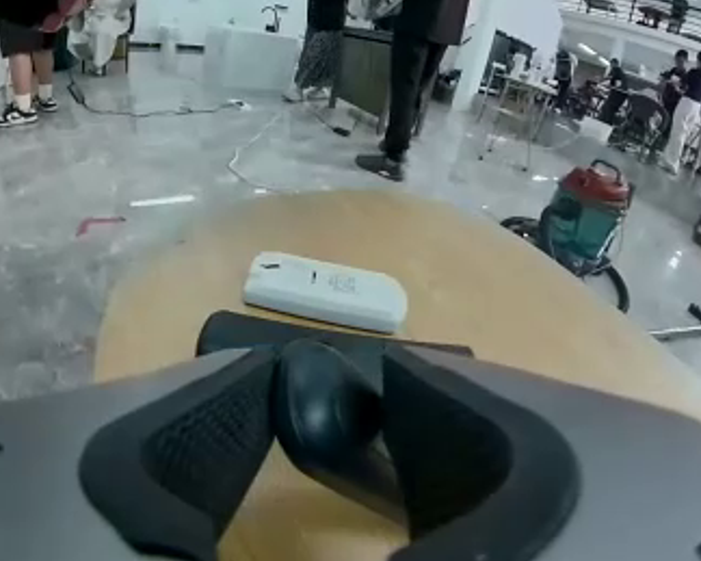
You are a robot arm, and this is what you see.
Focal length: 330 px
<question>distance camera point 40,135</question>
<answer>I'd estimate 118.7 cm.</answer>
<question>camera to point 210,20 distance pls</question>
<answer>The camera is 408.5 cm from point 210,20.</answer>
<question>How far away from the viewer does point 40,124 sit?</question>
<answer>Around 127.3 cm.</answer>
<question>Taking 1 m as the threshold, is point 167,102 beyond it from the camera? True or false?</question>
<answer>true</answer>
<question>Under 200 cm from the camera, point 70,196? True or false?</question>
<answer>true</answer>
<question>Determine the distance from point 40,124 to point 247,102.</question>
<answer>About 154.4 cm, straight-line.</answer>
